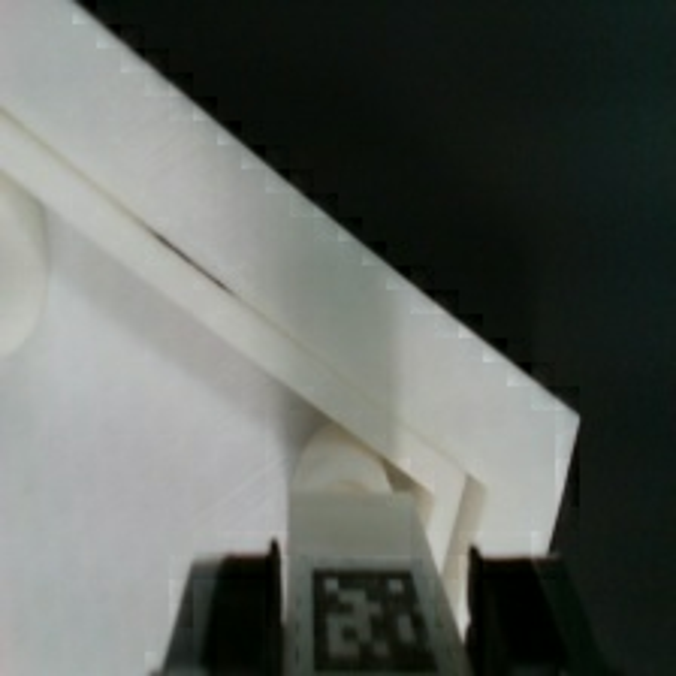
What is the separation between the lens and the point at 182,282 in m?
0.120

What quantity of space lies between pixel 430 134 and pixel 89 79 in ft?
0.314

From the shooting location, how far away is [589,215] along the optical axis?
0.156 meters

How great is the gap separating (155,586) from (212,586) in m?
0.086

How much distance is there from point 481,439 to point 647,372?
0.072 metres

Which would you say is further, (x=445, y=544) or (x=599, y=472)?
(x=599, y=472)

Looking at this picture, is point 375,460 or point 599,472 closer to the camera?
point 375,460

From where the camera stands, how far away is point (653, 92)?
15.5 centimetres

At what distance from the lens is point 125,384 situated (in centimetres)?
14.7

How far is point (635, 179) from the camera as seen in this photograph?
0.156 meters

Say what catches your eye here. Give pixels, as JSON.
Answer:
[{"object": "leg", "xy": [372, 589]}]

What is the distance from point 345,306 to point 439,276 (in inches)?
1.69

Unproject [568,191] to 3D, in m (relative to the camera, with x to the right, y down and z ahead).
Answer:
(0.073, -0.026, 0.155)

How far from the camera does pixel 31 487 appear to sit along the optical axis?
0.147m

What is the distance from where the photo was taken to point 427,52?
0.490 ft

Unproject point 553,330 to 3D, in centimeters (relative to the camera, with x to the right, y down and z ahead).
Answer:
(6.9, 0.0, 15.7)

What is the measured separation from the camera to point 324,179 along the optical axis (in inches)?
5.87
